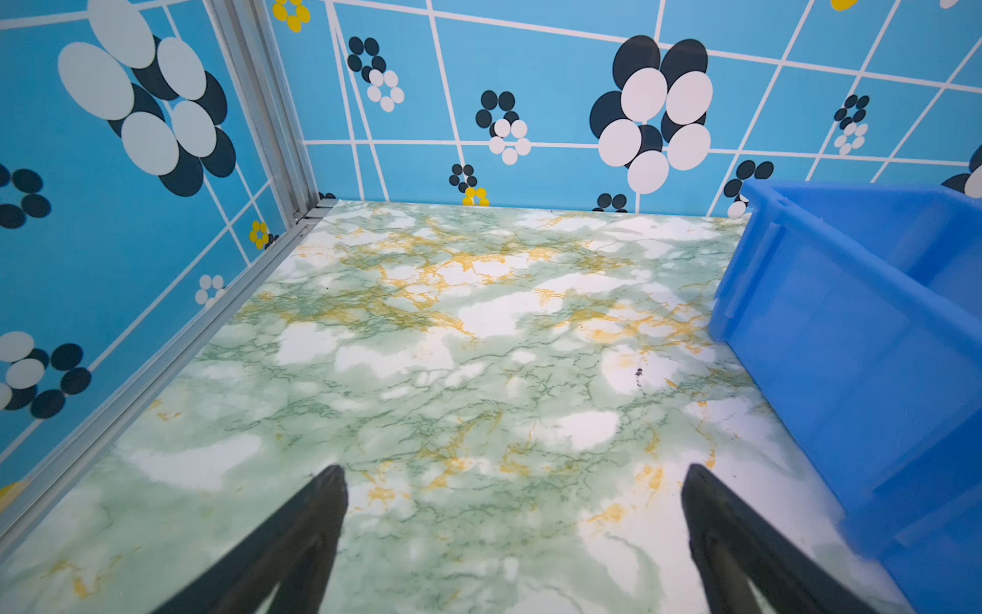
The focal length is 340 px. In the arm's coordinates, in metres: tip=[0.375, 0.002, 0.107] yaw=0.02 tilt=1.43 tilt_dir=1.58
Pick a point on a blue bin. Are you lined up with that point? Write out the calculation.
Blue bin: pixel (847, 314)
Where the gripper would land if it went straight down: (496, 609)
Offset right in the image ≈ 0.175 m
Offset up in the image ≈ 0.084 m
Image right, in the arm's axes = (cos(yaw), sin(yaw)) = (cos(0.02), sin(0.02)) = (1.000, 0.020)
Image up, in the arm's axes = (-sin(yaw), cos(yaw)) = (-0.020, 1.000)
Move = offset right · image right + offset up · image up = 0.175 · (1.000, 0.020) + 0.084 · (-0.020, 1.000) = (0.173, 0.088) m
New position = tip + move = (0.375, 0.002) + (0.173, 0.088) = (0.548, 0.090) m
Distance to move = √(0.173² + 0.088²) = 0.194 m
Lined up (within 0.02 m)? 0.194 ≥ 0.02, so no
